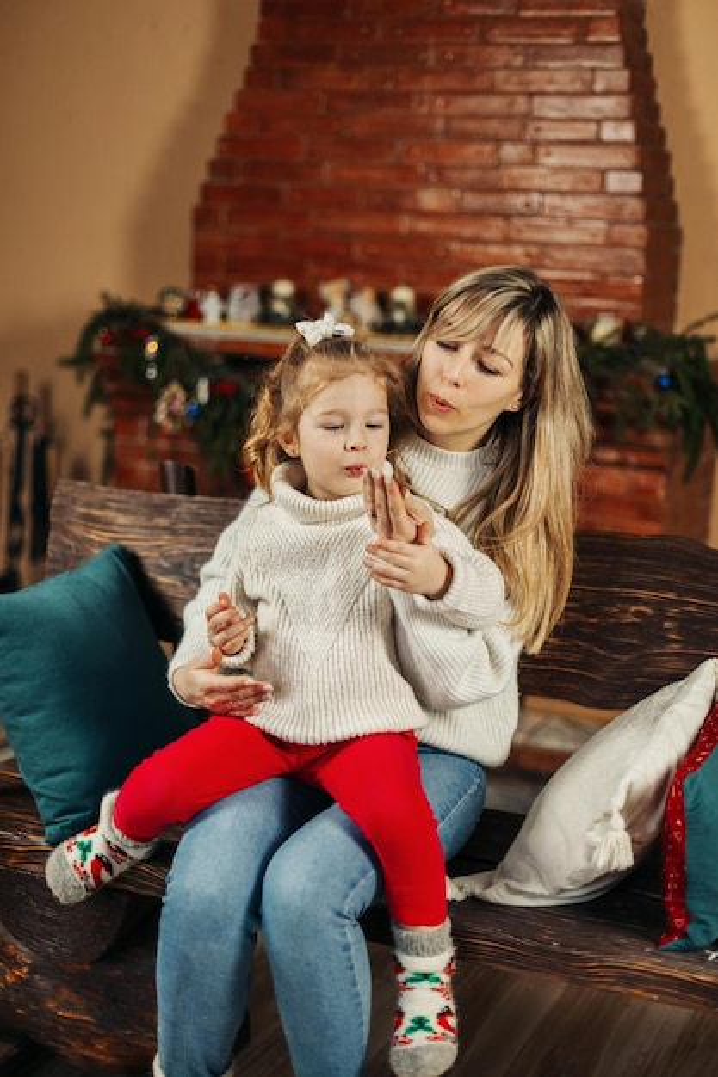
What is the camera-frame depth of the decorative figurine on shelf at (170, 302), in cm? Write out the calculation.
Edge pixels: (172, 286), (172, 318)
True size parallel to the image plane ≈ 9.8 cm
Size in the image = 318 - 286 = 32 px
Focal length ≈ 1390 px
Distance from the camera = focal length * true size / size in the image = 1390 * 9.8 / 32 = 425.7 cm
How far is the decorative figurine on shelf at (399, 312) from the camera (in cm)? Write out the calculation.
Edge pixels: (401, 285), (401, 334)
True size parallel to the image plane ≈ 14.6 cm
Size in the image = 334 - 285 = 49 px
Distance from the camera = focal length * true size / size in the image = 1390 * 14.6 / 49 = 414.2 cm
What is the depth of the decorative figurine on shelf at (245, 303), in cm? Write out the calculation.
Edge pixels: (243, 283), (243, 323)
True size parallel to the image plane ≈ 12.3 cm
Size in the image = 323 - 283 = 40 px
Distance from the camera = focal length * true size / size in the image = 1390 * 12.3 / 40 = 427.4 cm
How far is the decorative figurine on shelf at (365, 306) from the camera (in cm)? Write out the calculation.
Edge pixels: (365, 286), (365, 332)
True size parallel to the image plane ≈ 13.7 cm
Size in the image = 332 - 286 = 46 px
Distance from the camera = focal length * true size / size in the image = 1390 * 13.7 / 46 = 414.0 cm
